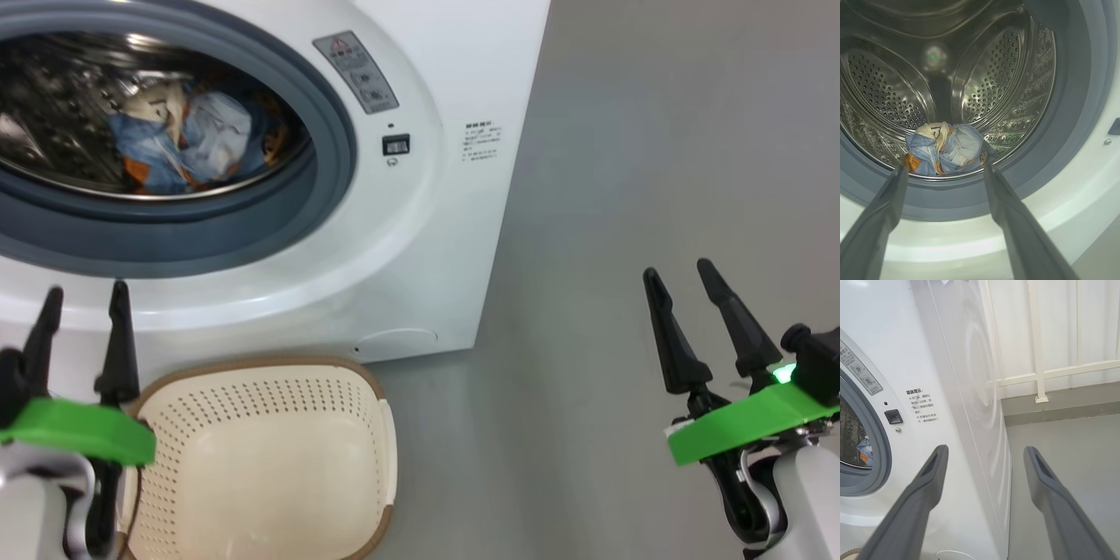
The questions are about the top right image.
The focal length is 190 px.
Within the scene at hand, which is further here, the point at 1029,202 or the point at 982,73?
the point at 982,73

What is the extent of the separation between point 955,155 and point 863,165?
157mm

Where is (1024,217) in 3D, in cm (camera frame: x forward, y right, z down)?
(6.9, 1.5, 2.7)

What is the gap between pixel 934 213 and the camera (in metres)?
0.27

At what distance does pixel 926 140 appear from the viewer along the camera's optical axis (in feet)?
1.14

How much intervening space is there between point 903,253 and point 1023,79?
19.23 inches

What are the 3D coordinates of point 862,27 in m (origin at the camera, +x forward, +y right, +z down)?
(0.341, -0.233, -0.227)

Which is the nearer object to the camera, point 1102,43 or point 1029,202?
point 1102,43

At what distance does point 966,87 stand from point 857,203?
395 mm

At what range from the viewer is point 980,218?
29.6cm

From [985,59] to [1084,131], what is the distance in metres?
0.34

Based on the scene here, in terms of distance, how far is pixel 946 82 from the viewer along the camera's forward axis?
497 mm

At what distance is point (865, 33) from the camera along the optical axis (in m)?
0.35

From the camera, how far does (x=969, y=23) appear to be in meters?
0.42

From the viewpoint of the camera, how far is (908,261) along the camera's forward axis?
28.8 centimetres

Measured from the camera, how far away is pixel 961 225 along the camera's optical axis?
29.5 centimetres

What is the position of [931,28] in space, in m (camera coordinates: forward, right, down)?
(0.401, -0.106, -0.247)

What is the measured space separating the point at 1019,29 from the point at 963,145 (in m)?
0.33

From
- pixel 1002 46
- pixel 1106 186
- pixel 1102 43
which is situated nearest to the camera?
pixel 1102 43

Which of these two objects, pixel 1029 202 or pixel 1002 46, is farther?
pixel 1002 46

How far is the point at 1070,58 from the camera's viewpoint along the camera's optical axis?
8.01 inches

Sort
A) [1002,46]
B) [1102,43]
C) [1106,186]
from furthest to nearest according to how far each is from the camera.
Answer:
[1002,46] > [1106,186] > [1102,43]

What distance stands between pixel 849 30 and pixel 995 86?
0.38m
